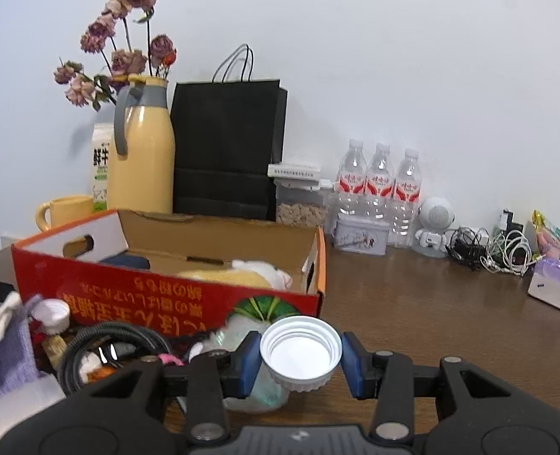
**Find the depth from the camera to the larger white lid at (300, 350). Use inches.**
Looks like 4.5 inches.

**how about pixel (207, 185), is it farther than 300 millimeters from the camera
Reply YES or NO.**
YES.

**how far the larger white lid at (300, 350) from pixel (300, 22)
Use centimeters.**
About 77.6 centimeters apart.

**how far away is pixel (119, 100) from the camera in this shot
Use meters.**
Depth: 0.467 meters.

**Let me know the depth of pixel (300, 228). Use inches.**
Roughly 17.1 inches.

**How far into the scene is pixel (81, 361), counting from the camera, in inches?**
Somewhere near 7.3 inches.

